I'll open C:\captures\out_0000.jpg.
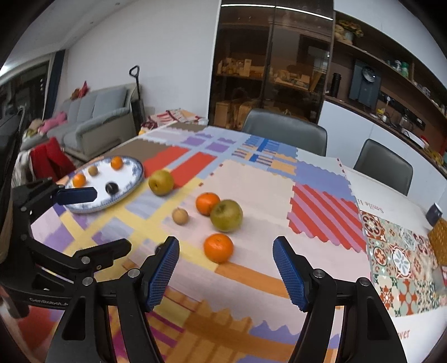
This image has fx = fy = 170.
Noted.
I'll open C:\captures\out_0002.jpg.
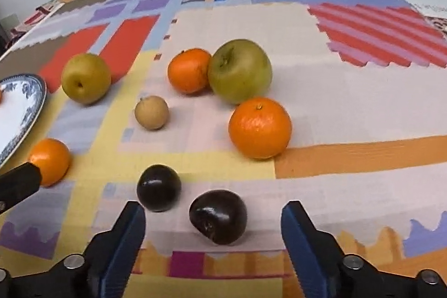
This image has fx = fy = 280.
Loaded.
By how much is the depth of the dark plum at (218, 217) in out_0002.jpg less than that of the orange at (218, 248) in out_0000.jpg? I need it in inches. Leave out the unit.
3.0

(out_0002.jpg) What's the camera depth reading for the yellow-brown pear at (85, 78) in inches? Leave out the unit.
9.1

